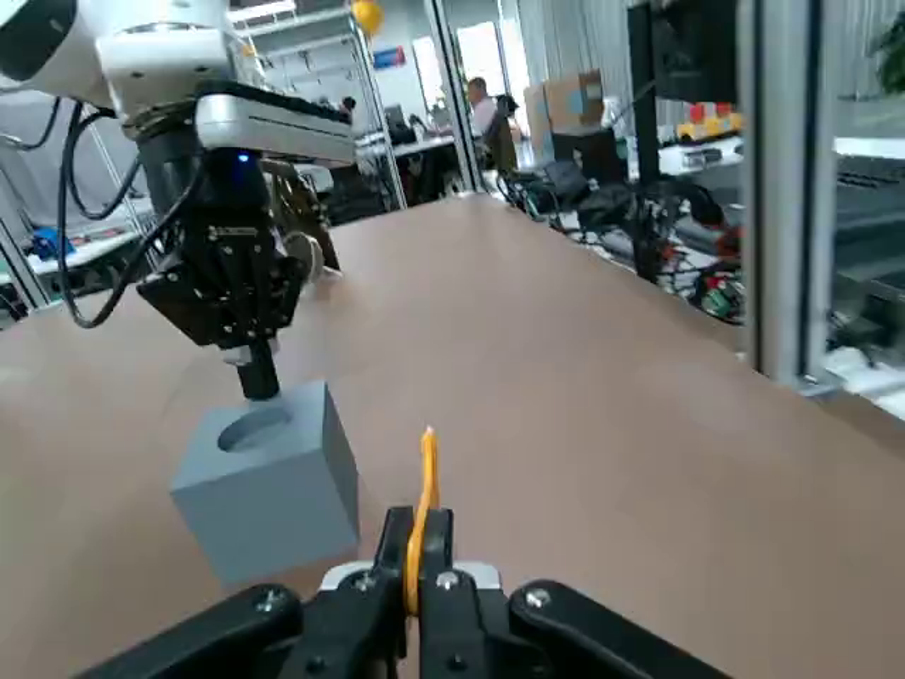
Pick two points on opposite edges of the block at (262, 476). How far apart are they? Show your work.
Real size ~ 11.2 cm
Endpoints: (241, 406), (290, 570)
Size in pixels = sqrt((290 - 241)**2 + (570 - 406)**2) = 171 px
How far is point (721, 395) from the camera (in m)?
0.408
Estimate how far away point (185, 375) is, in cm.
69.8
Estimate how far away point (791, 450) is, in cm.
34.0
